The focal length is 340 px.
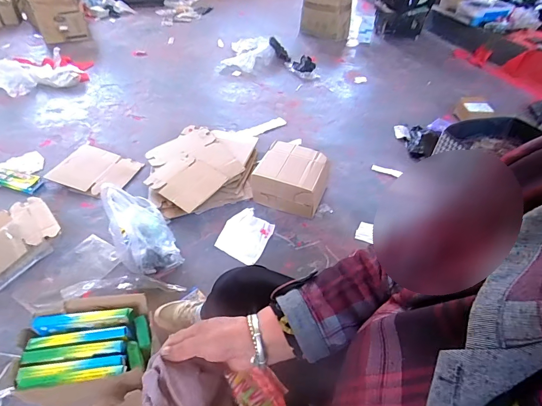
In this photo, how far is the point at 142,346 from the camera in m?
0.699

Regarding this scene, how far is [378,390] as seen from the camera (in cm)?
27.0

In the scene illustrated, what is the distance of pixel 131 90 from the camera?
77.62 inches

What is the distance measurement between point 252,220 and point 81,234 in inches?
23.54

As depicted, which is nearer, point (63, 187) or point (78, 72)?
point (63, 187)

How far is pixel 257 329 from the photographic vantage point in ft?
1.322

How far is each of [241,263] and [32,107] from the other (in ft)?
5.195

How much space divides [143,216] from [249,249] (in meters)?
0.351

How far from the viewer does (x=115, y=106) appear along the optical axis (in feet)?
6.038

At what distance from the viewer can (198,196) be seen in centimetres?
125.9

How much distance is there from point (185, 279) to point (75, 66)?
5.768 ft

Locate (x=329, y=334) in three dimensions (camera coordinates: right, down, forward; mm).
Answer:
(70, 157, 406)

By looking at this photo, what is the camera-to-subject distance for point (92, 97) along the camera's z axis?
1946 millimetres

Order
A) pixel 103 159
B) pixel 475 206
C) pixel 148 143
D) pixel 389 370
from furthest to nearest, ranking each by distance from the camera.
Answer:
1. pixel 148 143
2. pixel 103 159
3. pixel 475 206
4. pixel 389 370

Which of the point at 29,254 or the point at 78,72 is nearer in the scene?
the point at 29,254

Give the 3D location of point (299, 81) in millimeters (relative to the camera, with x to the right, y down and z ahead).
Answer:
(179, -750, 2106)

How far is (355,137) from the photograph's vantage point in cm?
165.6

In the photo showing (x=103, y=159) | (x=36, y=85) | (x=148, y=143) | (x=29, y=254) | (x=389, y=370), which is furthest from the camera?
(x=36, y=85)

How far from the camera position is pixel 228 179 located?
51.55 inches

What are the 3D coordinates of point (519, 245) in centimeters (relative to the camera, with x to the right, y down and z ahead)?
(14.5, 2.5, 19.8)

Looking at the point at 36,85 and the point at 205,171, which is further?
the point at 36,85

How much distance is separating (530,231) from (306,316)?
260 millimetres

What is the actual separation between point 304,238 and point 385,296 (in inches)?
30.16
